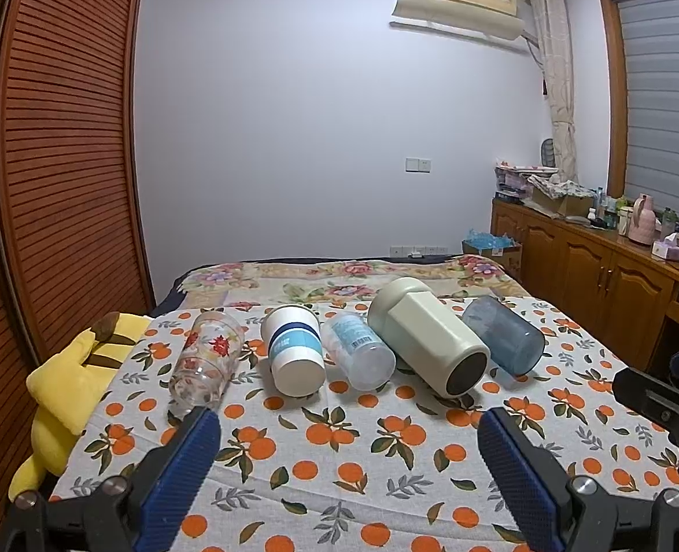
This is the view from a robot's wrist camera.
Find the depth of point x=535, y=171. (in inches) 77.4
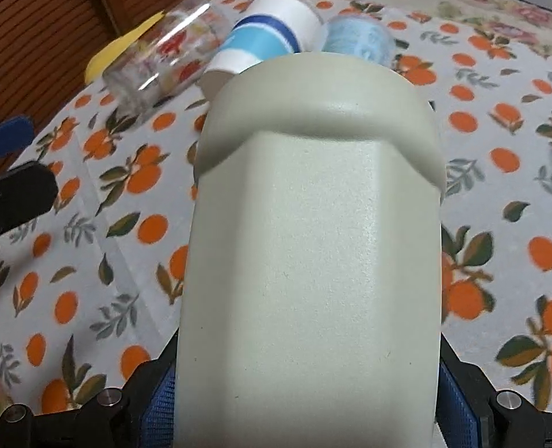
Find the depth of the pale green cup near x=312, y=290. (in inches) 2.9
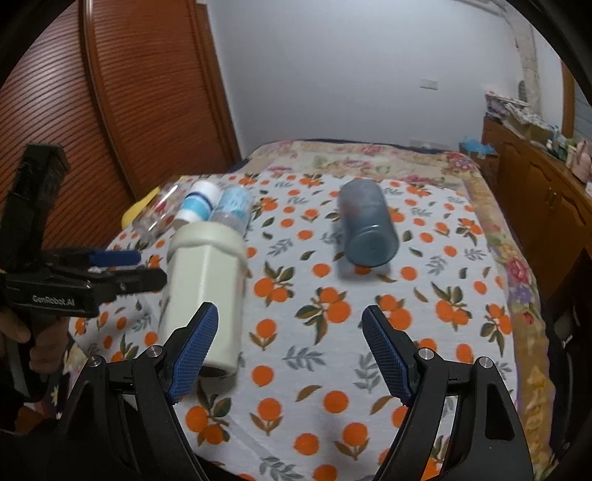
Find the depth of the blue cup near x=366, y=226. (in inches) 8.8
